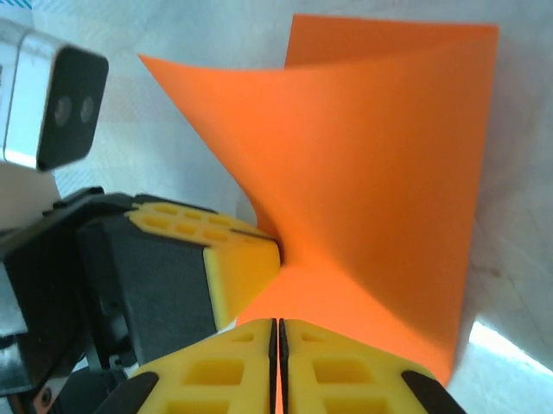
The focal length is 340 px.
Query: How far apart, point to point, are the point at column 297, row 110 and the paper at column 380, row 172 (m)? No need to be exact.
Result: about 0.04 m
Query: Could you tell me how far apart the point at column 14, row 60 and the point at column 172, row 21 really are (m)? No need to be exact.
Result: about 0.11 m
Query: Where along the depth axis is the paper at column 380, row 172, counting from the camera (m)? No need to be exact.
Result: about 0.11 m
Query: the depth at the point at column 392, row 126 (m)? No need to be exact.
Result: about 0.10 m
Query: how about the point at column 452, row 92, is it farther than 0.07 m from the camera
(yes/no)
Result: yes
